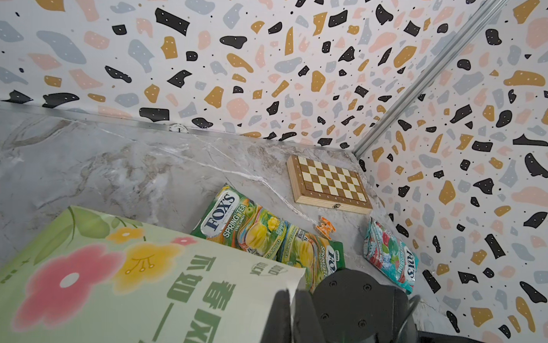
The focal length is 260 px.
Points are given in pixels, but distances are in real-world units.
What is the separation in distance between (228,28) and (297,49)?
6.14 inches

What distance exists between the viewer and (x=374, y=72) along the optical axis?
0.672 meters

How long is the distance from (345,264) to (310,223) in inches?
4.41

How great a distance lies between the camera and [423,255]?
743mm

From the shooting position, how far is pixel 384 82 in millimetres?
715

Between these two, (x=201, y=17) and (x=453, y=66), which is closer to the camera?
(x=201, y=17)

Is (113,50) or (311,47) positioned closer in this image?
(113,50)

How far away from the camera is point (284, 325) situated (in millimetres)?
79

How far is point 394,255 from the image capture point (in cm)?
60.3

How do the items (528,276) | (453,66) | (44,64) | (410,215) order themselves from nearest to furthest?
(44,64) → (528,276) → (453,66) → (410,215)

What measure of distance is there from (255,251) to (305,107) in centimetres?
39.4

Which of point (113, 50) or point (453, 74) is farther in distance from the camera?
point (453, 74)

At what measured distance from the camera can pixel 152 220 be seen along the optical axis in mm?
441

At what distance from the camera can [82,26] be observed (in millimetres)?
413

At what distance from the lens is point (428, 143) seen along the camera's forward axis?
73.7 centimetres

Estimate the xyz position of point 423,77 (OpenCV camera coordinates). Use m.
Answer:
(0.449, -0.261, 0.729)

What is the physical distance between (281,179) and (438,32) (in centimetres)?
54.6

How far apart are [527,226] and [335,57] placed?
579mm

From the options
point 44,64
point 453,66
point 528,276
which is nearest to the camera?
point 44,64

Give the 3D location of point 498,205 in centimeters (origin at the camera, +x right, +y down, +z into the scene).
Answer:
(56.2, 8.0, 60.0)

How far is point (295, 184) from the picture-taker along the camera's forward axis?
0.623m

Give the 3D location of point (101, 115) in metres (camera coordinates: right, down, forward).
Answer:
(-0.326, -0.102, 0.524)

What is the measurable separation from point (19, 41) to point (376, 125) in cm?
84.9
